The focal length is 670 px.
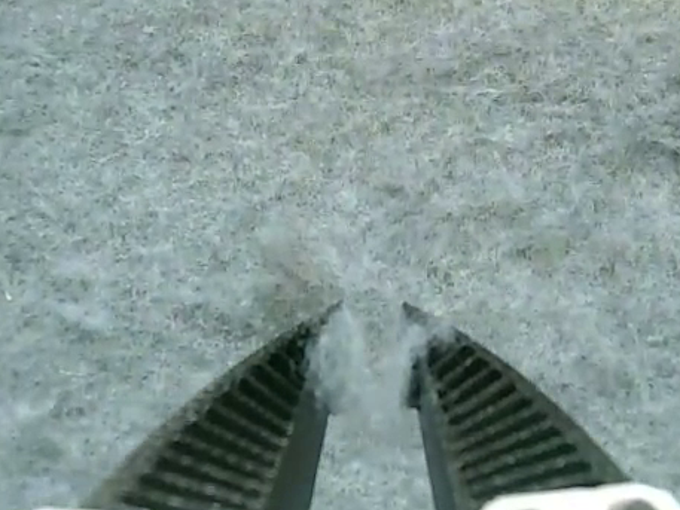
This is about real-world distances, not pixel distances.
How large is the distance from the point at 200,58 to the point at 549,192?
106mm

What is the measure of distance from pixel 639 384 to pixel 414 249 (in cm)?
6.4

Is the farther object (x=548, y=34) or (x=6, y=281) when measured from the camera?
(x=548, y=34)

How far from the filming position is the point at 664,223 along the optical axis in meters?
0.176

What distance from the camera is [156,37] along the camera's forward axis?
19.6 cm

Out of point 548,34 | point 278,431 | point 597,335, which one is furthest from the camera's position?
point 548,34

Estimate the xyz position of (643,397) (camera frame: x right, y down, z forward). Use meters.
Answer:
(0.074, 0.035, 0.161)

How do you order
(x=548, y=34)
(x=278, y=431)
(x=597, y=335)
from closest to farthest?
(x=278, y=431) < (x=597, y=335) < (x=548, y=34)

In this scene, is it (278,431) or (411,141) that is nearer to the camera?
(278,431)

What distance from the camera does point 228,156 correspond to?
18.3cm

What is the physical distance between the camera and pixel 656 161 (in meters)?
0.182

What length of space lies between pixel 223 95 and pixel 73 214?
0.166ft

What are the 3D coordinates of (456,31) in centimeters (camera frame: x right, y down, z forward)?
(3.5, -6.7, 19.6)

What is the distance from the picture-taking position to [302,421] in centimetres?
11.0

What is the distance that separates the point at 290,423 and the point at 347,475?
0.058 meters

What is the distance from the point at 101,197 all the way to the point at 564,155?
0.410ft

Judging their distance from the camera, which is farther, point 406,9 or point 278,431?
point 406,9

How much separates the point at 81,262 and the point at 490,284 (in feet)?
0.338

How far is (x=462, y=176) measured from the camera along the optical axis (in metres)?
0.180

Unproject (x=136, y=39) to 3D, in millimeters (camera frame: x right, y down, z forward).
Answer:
(-59, -62, 196)

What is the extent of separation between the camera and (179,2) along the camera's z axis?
20.0cm

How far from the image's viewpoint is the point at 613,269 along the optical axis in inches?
6.75

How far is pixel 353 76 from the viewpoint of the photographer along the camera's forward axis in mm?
191
